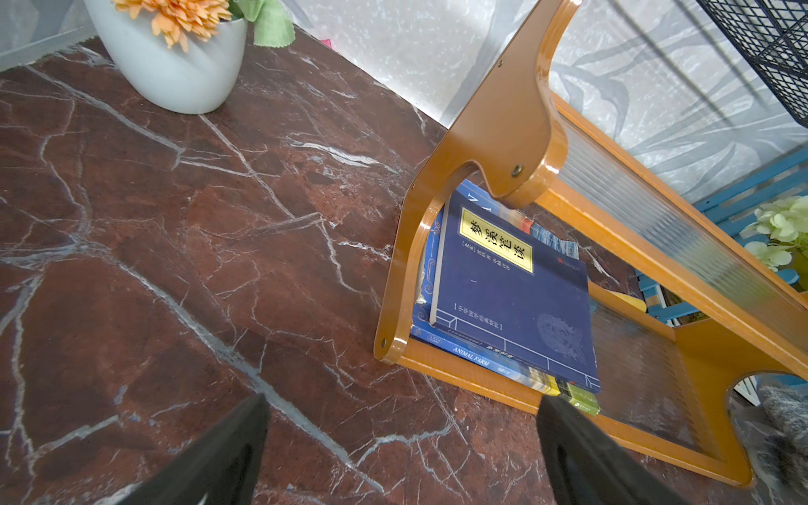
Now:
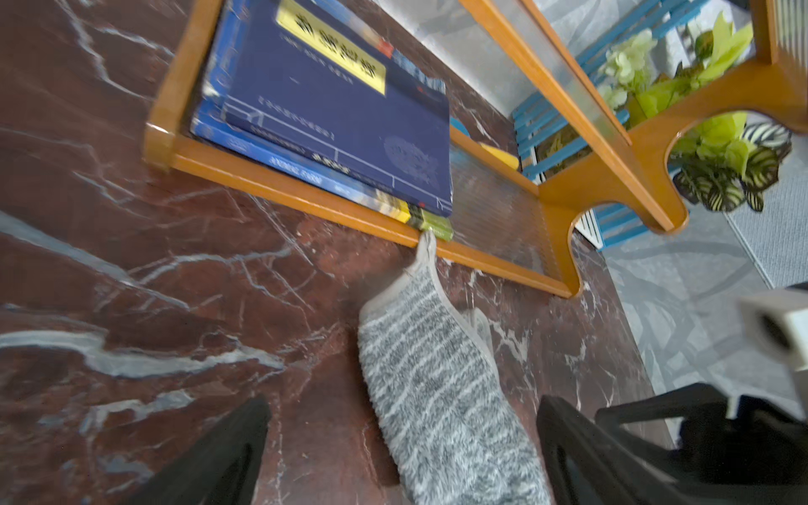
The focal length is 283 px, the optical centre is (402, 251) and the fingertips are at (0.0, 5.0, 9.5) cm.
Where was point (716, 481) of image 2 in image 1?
out of view
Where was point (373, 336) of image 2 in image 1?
out of view
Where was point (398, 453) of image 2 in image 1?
out of view
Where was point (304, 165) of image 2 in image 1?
[477, 351]
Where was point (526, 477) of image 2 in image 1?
out of view
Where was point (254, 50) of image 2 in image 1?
[448, 261]
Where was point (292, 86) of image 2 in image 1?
[472, 286]
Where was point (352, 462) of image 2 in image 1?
out of view
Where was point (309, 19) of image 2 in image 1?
[478, 222]
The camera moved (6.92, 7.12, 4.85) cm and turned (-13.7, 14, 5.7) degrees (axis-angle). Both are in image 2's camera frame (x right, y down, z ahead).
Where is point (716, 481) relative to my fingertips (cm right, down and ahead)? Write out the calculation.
Same point in image 1: out of view, so can't triangulate
Depth by eye ≈ 18.5 cm
Right of the camera ≈ 20.6 cm
Down from the camera ≈ 14.2 cm
From the fingertips = (right, down, depth) - fingertips = (20.6, 14.2, 18.5) - (0.0, 5.0, 9.5) = (20.6, 9.2, 9.0) cm
Between the fingers? no
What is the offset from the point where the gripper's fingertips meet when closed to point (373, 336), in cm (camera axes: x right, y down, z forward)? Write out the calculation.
Same point in image 1: out of view, so can't triangulate
Depth by eye ≈ 19.0 cm
Right of the camera ≈ -2.0 cm
Down from the camera ≈ 5.3 cm
From the fingertips = (right, down, depth) - fingertips = (-2.0, 5.3, 19.0) - (0.0, 5.0, 9.5) = (-2.0, 0.3, 9.5) cm
Between the fingers? no
